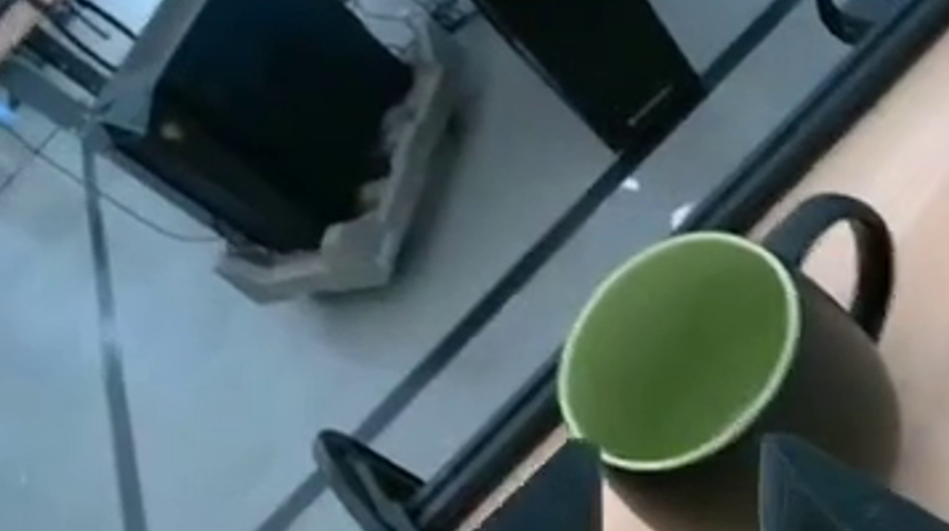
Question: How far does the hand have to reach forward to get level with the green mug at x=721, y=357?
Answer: 0.165 m along the approach axis.

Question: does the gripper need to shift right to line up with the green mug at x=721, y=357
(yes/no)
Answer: yes

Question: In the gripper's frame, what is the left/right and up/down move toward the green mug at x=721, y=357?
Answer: Move 0.031 m to the right and 0.055 m down.

